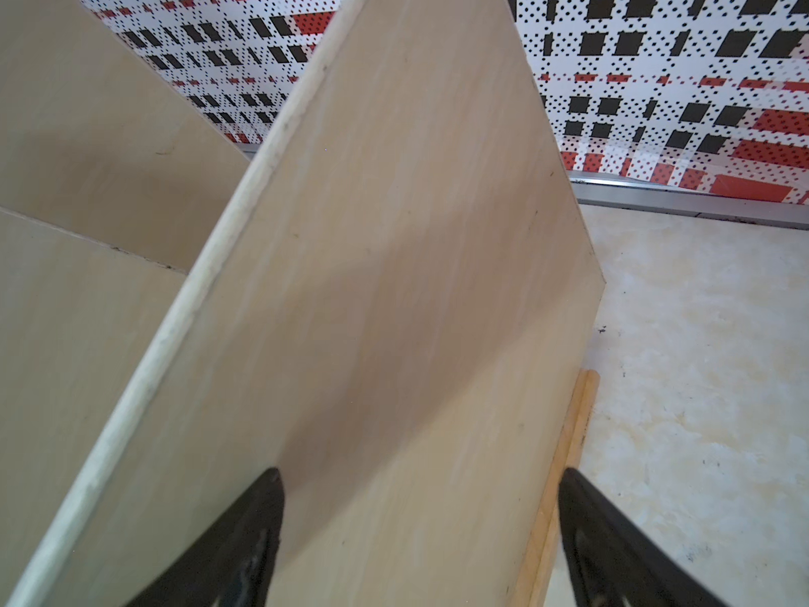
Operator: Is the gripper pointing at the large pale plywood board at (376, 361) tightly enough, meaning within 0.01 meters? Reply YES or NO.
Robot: NO
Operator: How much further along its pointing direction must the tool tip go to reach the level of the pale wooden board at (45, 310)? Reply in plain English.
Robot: It's 0.11 meters.
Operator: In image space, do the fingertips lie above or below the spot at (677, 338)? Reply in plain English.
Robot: The fingertips appear below the spot at (677, 338) in the photo.
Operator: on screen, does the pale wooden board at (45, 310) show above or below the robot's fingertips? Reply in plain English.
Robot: In the picture, the pale wooden board at (45, 310) is above the robot's fingertips.
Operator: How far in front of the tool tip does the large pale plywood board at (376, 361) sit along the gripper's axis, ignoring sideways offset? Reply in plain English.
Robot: 0.04 meters along the approach axis.
